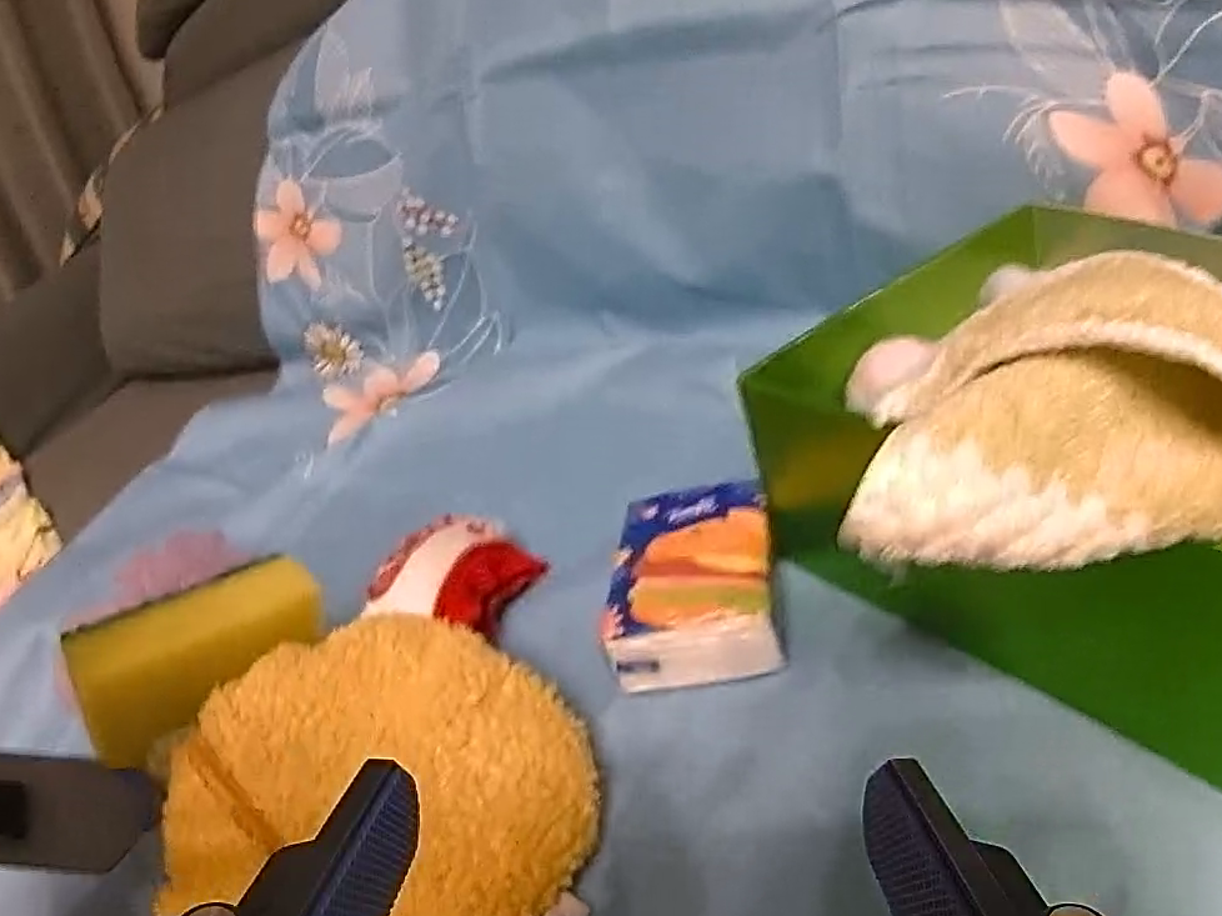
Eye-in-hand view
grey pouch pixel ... Can't see any grey pouch
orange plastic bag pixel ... Not in this picture
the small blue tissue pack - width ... 49 millimetres
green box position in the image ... (1212,664)
